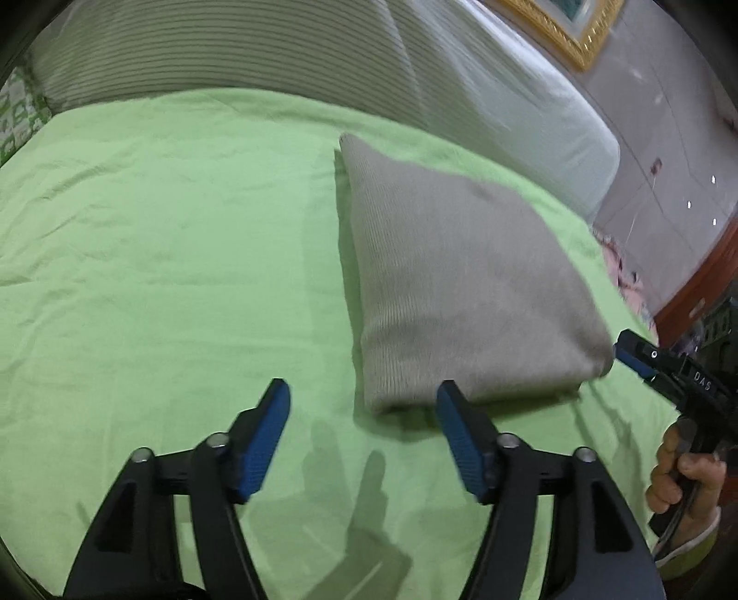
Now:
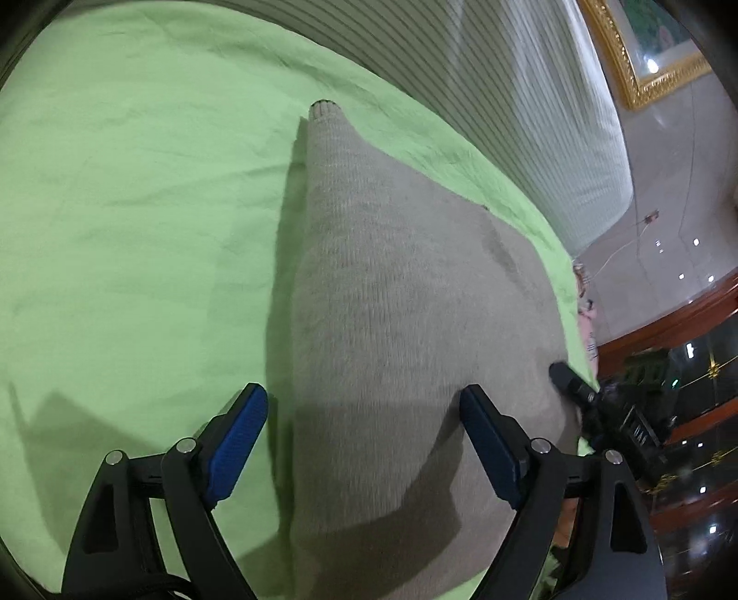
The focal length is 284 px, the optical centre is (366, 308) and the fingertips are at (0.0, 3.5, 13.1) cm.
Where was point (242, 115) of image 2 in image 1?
[300, 151]
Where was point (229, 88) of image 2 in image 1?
[287, 138]
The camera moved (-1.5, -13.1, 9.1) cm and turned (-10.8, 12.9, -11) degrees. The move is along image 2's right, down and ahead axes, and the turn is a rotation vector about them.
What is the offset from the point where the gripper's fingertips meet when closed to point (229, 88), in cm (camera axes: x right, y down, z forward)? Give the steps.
In image 1: (287, 138)
Lens distortion: significant, but it mostly cancels in the depth
With the camera's turn undone = (287, 138) rotated by (10.8, -12.9, 11) degrees = (243, 11)
Disparity in y = 11 - 88 = -77 px
Pixels from centre = 11 - 308 = -297 px
Depth = (focal length * move down - pixels from centre * move ahead) / disparity = (284 * (-13.1) - (-297) * 9.1) / (-77) = (-3720.4 - (-2702.7)) / (-77) = -1017.7 / (-77) = 13.2 cm
Right of the camera ≈ -9.3 cm
Down from the camera ≈ -14.9 cm
From the fingertips = (right, down, depth) - fingertips = (-9.3, -14.9, 13.2) - (0.0, 3.5, 13.1) = (-9.3, -18.4, 0.1) cm
If I closed now, would that point be between the fingertips? no
